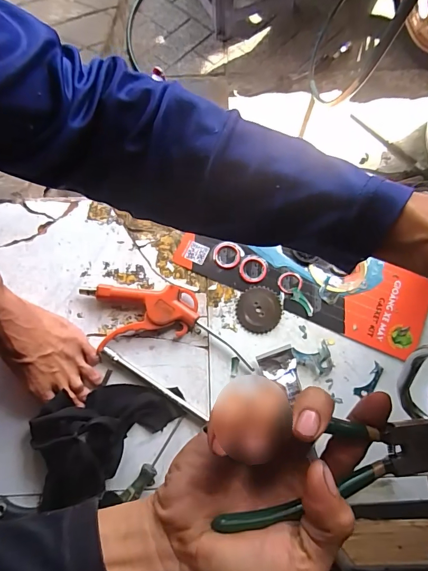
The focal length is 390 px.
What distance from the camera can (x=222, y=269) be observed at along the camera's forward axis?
0.557 m

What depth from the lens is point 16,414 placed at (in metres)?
0.522

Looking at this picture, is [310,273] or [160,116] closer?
[160,116]

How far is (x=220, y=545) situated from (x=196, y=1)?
1.504 m

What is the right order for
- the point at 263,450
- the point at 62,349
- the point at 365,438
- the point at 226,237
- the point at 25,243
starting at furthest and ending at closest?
the point at 25,243 > the point at 62,349 > the point at 226,237 > the point at 365,438 > the point at 263,450

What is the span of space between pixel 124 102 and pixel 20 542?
0.257 m

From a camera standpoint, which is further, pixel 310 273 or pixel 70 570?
pixel 310 273

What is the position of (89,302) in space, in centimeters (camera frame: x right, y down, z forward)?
(-17.3, 2.4, 55.6)

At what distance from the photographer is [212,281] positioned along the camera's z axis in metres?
0.554

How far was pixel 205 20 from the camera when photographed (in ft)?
4.005

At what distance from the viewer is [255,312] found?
0.536 meters

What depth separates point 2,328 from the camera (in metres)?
0.467

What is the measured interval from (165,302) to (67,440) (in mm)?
202

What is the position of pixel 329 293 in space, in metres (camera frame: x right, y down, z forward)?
(0.165, 0.011, 0.535)

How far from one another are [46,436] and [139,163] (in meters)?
0.385

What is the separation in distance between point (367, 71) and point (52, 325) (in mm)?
510

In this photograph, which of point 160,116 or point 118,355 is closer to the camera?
point 160,116

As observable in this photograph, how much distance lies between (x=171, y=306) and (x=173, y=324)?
0.088 feet

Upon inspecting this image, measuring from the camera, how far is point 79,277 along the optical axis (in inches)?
22.33

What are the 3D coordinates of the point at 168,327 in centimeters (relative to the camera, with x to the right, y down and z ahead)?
(-6.1, 5.8, 53.4)

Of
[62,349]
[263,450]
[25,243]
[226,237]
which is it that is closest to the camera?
[263,450]

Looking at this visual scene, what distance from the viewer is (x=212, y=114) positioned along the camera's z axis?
9.06 inches

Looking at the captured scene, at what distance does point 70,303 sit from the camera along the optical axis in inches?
21.96
